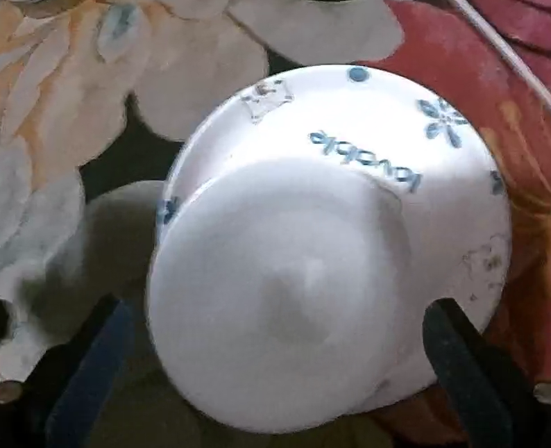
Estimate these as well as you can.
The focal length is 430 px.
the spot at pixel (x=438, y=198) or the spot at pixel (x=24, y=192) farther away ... The spot at pixel (x=24, y=192).
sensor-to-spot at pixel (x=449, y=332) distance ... 10.0 centimeters.
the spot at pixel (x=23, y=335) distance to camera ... 27.4 centimeters.
